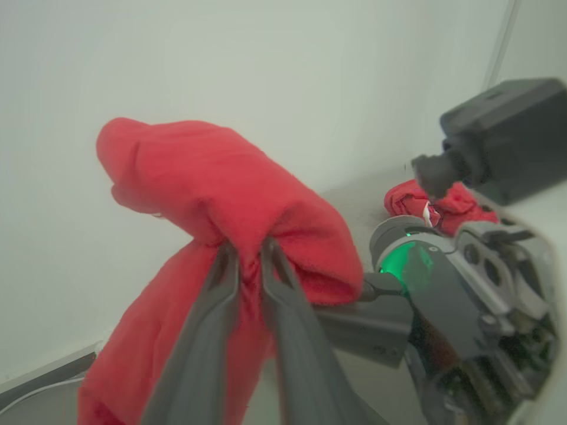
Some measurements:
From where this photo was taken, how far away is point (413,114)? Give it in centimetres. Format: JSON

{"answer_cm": 120.7}

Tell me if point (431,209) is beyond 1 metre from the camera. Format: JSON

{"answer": false}

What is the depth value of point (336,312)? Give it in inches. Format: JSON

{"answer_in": 4.7}

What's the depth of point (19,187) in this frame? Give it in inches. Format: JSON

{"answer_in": 16.5}

